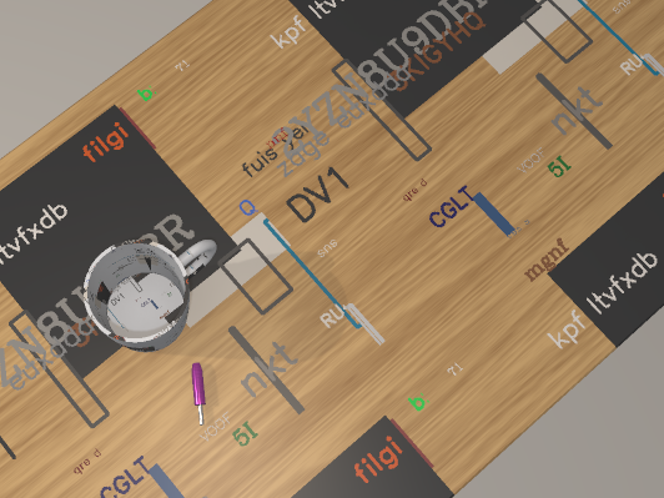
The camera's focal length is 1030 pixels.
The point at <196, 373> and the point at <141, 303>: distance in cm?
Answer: 8.2 cm
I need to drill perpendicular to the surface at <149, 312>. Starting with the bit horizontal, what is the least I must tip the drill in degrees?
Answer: 90 deg
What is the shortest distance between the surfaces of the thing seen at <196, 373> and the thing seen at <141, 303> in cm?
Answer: 2.7 cm
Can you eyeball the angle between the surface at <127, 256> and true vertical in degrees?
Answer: 4 deg
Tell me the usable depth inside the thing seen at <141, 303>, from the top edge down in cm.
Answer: 7.9 cm
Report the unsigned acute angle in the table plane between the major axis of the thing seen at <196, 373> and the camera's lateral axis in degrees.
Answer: 83 deg
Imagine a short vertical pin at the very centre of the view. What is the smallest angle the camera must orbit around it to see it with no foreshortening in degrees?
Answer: 74 deg
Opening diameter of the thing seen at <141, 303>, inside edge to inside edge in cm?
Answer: 8.2 cm
